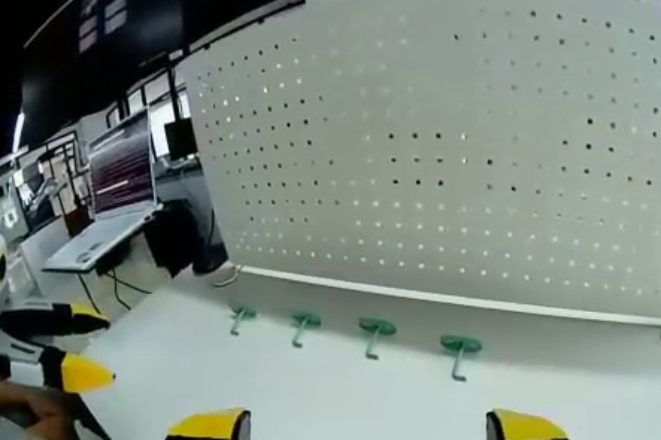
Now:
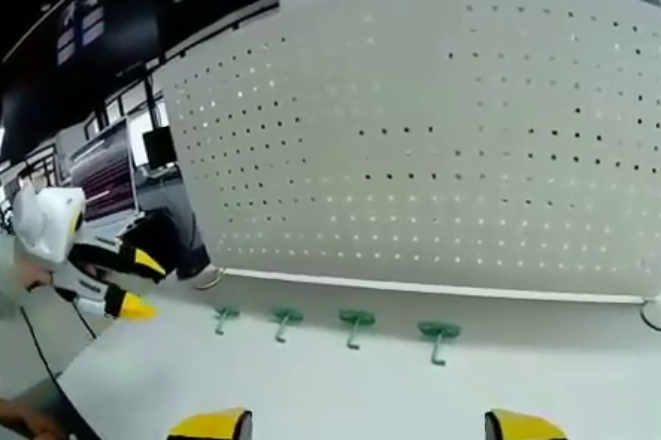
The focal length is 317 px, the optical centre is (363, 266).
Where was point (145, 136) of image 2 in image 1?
[166, 127]
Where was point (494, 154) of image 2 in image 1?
[527, 166]
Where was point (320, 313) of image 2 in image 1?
[339, 320]
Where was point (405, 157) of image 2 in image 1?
[432, 163]
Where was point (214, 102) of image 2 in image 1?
[238, 96]
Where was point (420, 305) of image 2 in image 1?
[442, 317]
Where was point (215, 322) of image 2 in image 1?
[231, 322]
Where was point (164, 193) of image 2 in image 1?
[184, 184]
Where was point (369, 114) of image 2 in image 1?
[396, 117]
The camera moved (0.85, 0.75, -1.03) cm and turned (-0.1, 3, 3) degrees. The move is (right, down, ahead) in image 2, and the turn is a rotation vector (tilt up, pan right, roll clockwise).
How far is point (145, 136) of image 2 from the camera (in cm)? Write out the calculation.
Match in image 1: (166, 127)
Lens distortion: too large to triangulate
Depth ≈ 216.4 cm
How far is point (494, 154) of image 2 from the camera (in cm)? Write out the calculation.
Match in image 1: (527, 166)
Lens distortion: too large to triangulate
Depth ≈ 28.9 cm
